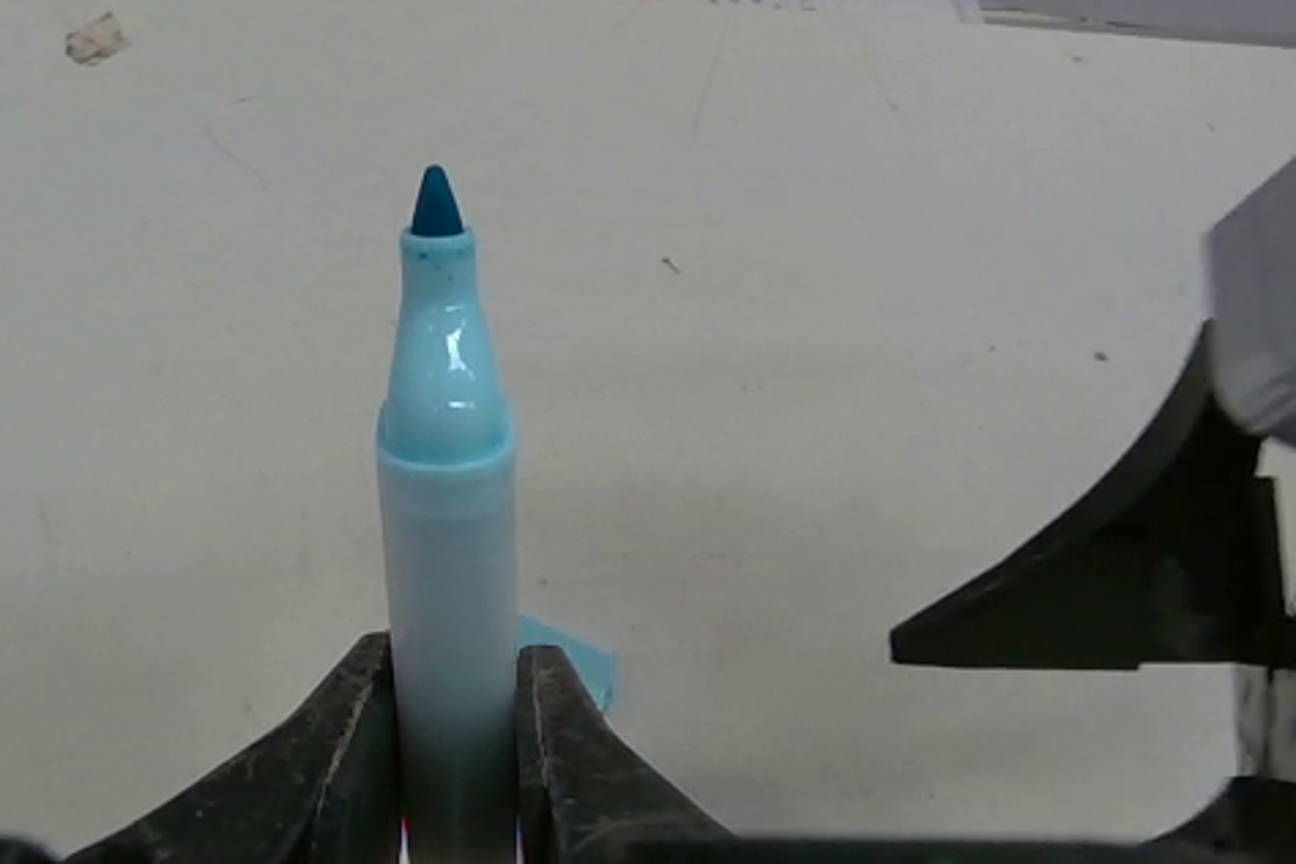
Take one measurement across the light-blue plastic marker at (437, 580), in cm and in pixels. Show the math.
True span: about 1.4 cm
Edge pixels: (386, 582), (515, 579)
Apparent span = sqrt((515 - 386)^2 + (582 - 579)^2) = 129 px
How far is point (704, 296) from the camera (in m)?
0.461
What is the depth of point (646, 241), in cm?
46.9
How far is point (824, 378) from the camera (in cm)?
45.4
